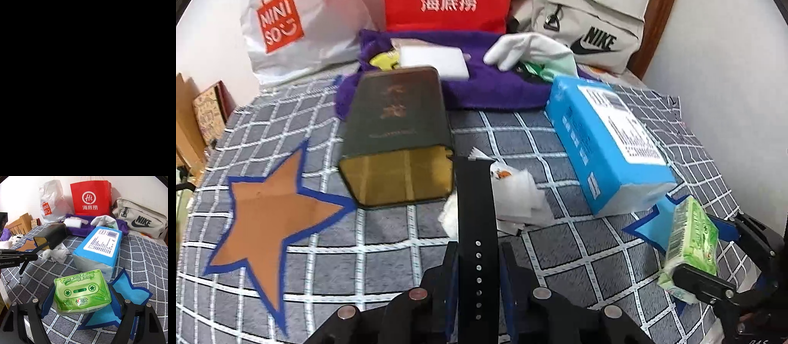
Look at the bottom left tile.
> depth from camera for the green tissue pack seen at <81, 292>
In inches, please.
Its depth is about 3.7 in.
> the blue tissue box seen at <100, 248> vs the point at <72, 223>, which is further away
The point at <72, 223> is more distant.
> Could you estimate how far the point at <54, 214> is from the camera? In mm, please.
I'd say 440 mm.
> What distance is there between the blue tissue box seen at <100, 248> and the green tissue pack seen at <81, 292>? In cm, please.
It comes to 10.5 cm.
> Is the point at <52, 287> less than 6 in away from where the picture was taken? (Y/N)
Y
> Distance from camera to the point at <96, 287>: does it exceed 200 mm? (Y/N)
N
